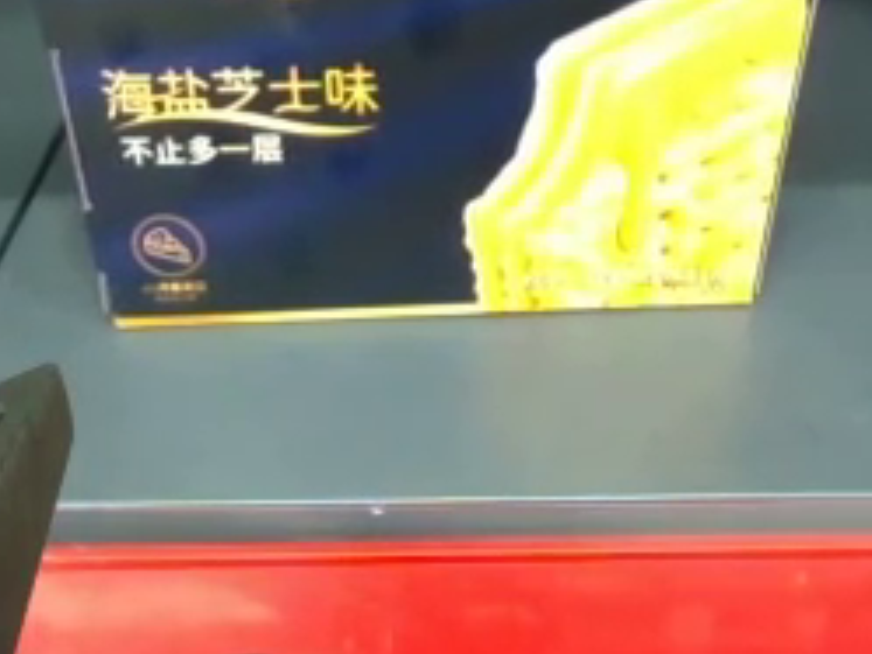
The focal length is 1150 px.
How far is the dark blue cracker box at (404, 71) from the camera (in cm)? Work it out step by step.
Real size ≈ 18.7 cm
Edges: (56, 83), (805, 59)
Apparent size = √((805 − 56)² + (83 − 59)²) = 749 px
Distance = focal length × real size / apparent size = 1150 × 18.7 / 749 = 28.7 cm
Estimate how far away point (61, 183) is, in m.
0.369
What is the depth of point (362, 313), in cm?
32.2
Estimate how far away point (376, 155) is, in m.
0.295
